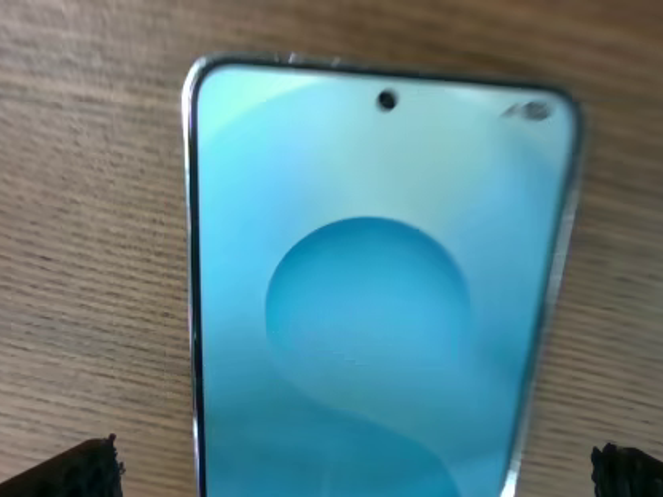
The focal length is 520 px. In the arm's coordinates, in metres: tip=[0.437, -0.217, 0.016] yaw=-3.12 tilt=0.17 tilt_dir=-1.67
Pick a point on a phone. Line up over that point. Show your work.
Phone: at (376, 303)
Spot straight below the gripper: (362, 427)
Error right in the picture ≈ 0.003 m
Error up in the picture ≈ 0.028 m
Picture right, in the arm's axes = (cos(yaw), sin(yaw)) = (cos(-3.12), sin(-3.12)) = (-1.000, -0.022)
Picture up, in the arm's axes = (-sin(yaw), cos(yaw)) = (0.022, -1.000)
Move = error right * picture right + error up * picture up = 0.003 * (-1.000, -0.022) + 0.028 * (0.022, -1.000) = (-0.002, -0.028) m
New position = tip + move = (0.437, -0.217) + (-0.002, -0.028) = (0.435, -0.245) m
Length of the move = sqrt((-0.002)^2 + (-0.028)^2) = 0.028 m
Lined up to begin with (within 0.02 m)? 0.028 >= 0.02, so no
